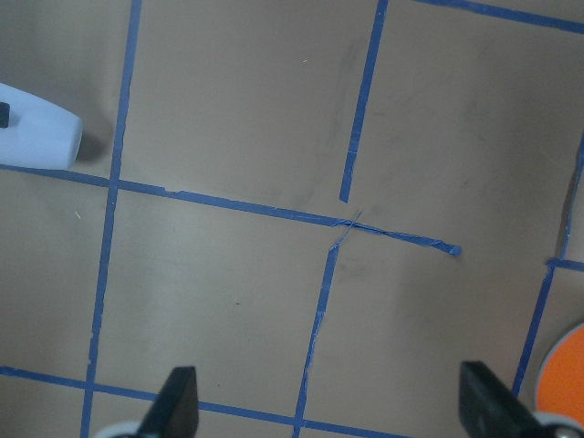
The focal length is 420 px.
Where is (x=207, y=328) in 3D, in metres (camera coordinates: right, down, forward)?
(-0.096, 0.120, 0.474)

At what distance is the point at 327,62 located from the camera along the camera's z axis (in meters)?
0.43

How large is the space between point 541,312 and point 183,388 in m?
0.46

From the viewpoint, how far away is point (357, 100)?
17.20 inches

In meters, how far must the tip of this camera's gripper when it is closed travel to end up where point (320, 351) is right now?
0.33

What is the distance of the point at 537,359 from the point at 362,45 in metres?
0.39

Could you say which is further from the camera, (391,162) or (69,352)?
(69,352)

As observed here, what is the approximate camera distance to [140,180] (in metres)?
0.45

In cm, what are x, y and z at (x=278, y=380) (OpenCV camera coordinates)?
(-1.6, 18.3, 48.3)

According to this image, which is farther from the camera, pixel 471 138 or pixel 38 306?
pixel 38 306

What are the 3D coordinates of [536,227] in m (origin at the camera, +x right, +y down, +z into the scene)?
(0.261, 0.008, 0.454)

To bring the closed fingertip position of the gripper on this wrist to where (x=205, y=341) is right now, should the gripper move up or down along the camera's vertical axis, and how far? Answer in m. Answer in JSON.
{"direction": "down", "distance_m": 0.079}

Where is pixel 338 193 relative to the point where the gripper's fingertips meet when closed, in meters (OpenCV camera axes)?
(0.036, -0.086, 0.291)

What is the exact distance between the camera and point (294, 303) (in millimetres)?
469

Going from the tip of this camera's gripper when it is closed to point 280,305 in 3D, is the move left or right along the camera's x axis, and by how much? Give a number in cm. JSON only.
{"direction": "left", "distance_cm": 2.6}

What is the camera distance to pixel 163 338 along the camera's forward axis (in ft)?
1.56

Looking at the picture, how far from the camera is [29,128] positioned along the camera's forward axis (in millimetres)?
377

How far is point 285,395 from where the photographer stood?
48.5 centimetres

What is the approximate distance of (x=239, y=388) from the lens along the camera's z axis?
0.48 metres

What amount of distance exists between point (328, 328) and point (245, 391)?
0.12 meters

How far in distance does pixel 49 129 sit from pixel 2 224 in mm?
152

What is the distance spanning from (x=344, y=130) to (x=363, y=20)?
10.9 cm

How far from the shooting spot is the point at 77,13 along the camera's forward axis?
427mm

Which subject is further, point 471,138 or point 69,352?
point 69,352

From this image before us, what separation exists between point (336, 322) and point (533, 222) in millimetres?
238
